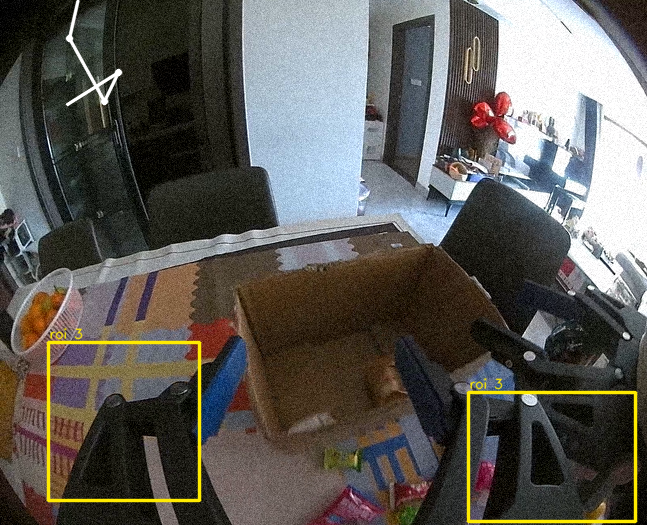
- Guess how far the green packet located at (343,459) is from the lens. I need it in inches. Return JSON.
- {"result_in": 8.6}
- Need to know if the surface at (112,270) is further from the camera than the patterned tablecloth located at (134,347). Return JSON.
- {"result": true}
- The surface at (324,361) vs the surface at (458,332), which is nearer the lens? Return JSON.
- {"result": "surface at (458,332)"}
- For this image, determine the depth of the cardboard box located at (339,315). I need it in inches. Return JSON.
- {"result_in": 12.0}
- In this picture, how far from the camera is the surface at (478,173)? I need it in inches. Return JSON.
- {"result_in": 72.9}
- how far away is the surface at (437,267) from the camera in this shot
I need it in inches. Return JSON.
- {"result_in": 10.9}
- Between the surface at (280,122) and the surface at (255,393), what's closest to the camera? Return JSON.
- {"result": "surface at (255,393)"}
